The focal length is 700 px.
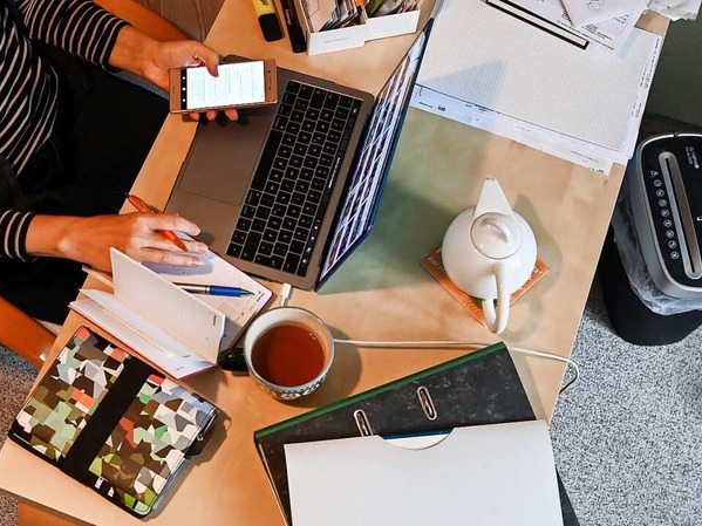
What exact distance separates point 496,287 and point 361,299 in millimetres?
178

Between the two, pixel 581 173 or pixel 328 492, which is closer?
pixel 328 492

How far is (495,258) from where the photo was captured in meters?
0.83

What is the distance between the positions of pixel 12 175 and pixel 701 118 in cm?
157

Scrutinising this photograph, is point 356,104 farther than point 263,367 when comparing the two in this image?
Yes

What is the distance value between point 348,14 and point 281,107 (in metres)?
0.16

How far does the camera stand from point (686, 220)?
134cm

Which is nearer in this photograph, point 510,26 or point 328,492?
point 328,492

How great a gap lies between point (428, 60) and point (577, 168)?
10.6 inches

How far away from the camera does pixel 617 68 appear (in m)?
1.06

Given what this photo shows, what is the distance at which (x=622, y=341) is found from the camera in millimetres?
1636

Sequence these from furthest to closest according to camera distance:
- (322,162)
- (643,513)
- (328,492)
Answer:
(643,513) > (322,162) > (328,492)

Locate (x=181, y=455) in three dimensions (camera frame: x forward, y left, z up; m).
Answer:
(0.80, 0.19, -0.22)

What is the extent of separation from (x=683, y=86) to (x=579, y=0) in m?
0.75

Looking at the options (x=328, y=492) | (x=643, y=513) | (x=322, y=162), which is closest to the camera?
(x=328, y=492)

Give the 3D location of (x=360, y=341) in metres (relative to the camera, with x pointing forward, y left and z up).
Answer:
(0.90, -0.01, -0.10)

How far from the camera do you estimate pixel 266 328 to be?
2.74 ft

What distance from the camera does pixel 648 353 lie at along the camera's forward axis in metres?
1.63

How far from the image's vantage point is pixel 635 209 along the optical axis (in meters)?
1.39

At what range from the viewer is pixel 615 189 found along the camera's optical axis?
997 mm

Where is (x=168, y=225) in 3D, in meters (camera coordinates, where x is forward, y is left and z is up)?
(0.89, 0.23, 0.05)

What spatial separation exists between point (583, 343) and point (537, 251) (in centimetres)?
77

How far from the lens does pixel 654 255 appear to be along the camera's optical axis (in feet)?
4.39
